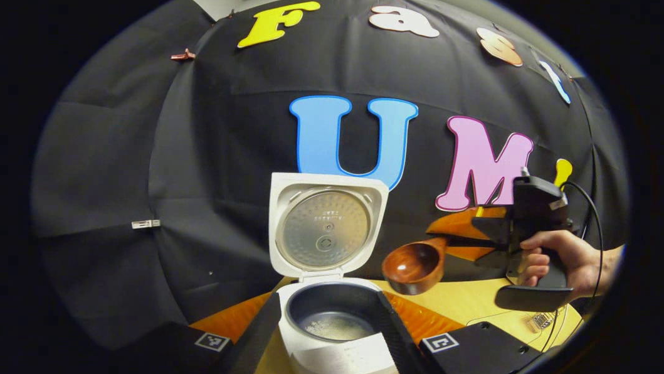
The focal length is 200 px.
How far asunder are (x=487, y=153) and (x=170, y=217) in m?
0.994

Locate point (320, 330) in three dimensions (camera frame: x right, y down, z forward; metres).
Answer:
(-0.024, 0.354, 0.335)

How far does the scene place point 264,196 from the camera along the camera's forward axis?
0.572 metres

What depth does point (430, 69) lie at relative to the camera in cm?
42.9

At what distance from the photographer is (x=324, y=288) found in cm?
38.1

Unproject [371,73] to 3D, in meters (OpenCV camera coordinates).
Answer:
(0.106, -0.353, 0.458)

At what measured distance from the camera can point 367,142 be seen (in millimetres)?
500

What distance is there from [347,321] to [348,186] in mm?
353

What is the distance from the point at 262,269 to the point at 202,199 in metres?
0.368

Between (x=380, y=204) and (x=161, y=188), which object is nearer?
(x=380, y=204)

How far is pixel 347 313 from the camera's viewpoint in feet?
1.283

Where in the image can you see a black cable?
(600, 234)

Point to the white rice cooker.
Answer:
(335,357)

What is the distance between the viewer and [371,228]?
42.4cm

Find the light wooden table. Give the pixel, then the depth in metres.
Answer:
(479, 300), 0.463 metres

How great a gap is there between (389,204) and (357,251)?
0.582 ft

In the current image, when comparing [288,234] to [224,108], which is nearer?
[288,234]

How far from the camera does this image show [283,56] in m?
0.467

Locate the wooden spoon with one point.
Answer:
(413, 267)

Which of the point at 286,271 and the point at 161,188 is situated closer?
the point at 286,271

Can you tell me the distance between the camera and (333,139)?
506 mm
